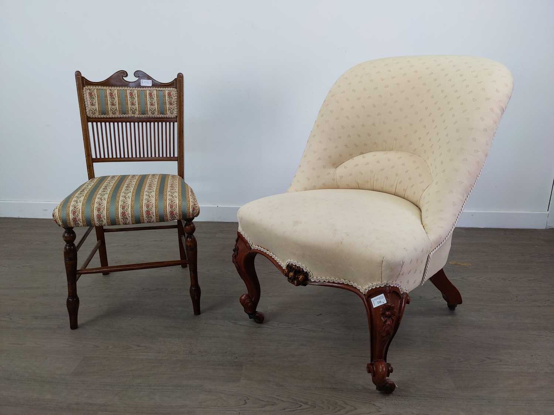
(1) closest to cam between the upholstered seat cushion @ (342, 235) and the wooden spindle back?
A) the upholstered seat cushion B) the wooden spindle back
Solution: A)
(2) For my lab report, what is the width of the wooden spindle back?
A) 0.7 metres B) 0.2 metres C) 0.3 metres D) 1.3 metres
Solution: C)
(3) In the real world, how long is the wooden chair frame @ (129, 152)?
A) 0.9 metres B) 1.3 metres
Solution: A)
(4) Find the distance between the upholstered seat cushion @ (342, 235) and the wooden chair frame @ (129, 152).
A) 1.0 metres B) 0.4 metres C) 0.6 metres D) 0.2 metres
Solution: A)
